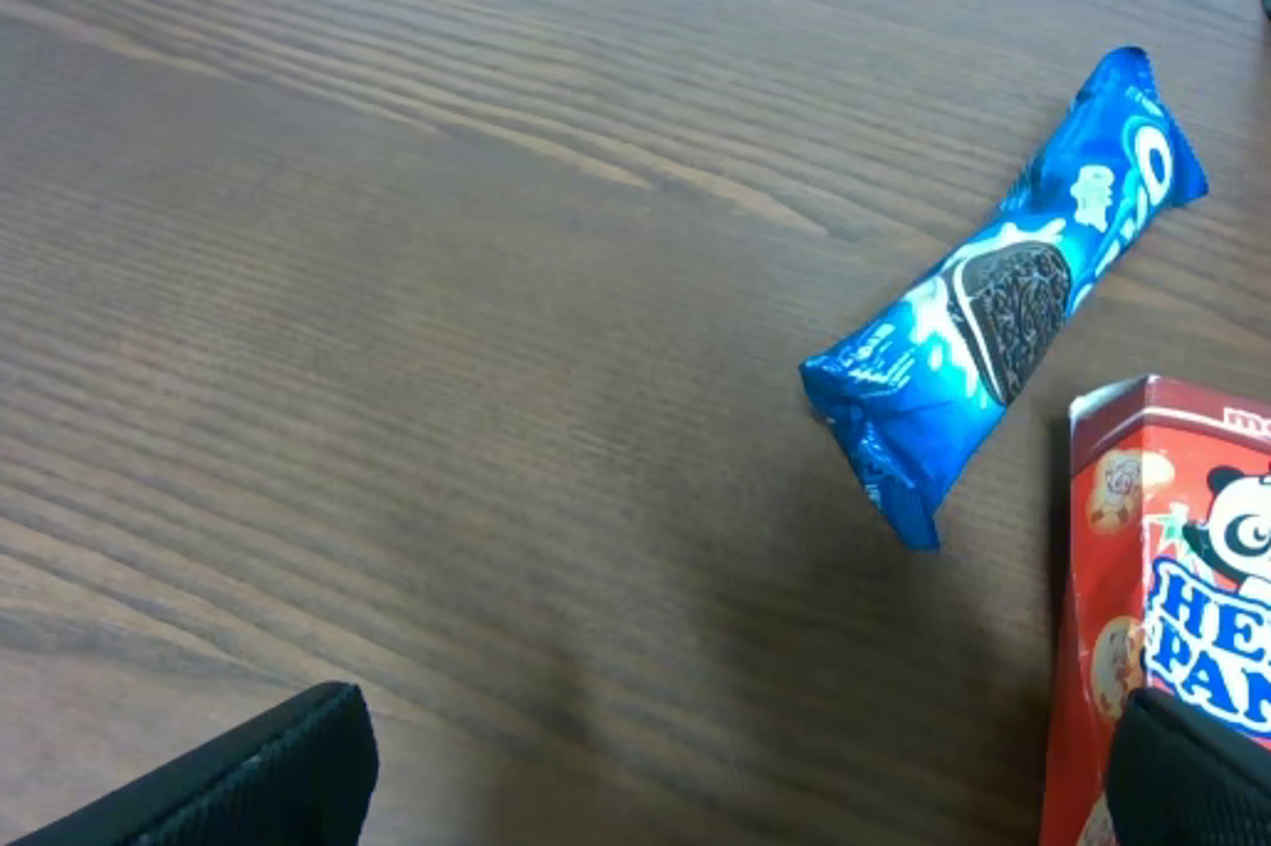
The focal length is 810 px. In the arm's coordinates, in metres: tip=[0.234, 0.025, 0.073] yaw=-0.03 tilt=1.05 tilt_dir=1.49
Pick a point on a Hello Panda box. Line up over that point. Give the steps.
Hello Panda box: pixel (1249, 602)
Going straight down, the gripper lands at: (687, 836)
Offset right in the image ≈ 0.107 m
Offset up in the image ≈ 0.038 m
Image right, in the arm's axes = (cos(yaw), sin(yaw)) = (cos(-0.03), sin(-0.03)) = (1.000, -0.030)
Image up, in the arm's axes = (-sin(yaw), cos(yaw)) = (0.030, 1.000)
Move = offset right · image right + offset up · image up = 0.107 · (1.000, -0.030) + 0.038 · (0.030, 1.000) = (0.108, 0.035) m
New position = tip + move = (0.234, 0.025) + (0.108, 0.035) = (0.342, 0.060) m
Distance to move = √(0.108² + 0.035²) = 0.114 m
Lined up before the move (within 0.02 m)? 0.114 ≥ 0.02, so no
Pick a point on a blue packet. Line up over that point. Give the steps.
Blue packet: pixel (913, 384)
Going straight down, the gripper lands at: (687, 836)
Offset right in the image ≈ 0.045 m
Offset up in the image ≈ 0.089 m
Image right, in the arm's axes = (cos(yaw), sin(yaw)) = (cos(-0.03), sin(-0.03)) = (1.000, -0.030)
Image up, in the arm's axes = (-sin(yaw), cos(yaw)) = (0.030, 1.000)
Move = offset right · image right + offset up · image up = 0.045 · (1.000, -0.030) + 0.089 · (0.030, 1.000) = (0.048, 0.088) m
New position = tip + move = (0.234, 0.025) + (0.048, 0.088) = (0.282, 0.113) m
Distance to move = √(0.048² + 0.088²) = 0.100 m
Lined up before the move (within 0.02 m)? 0.100 ≥ 0.02, so no
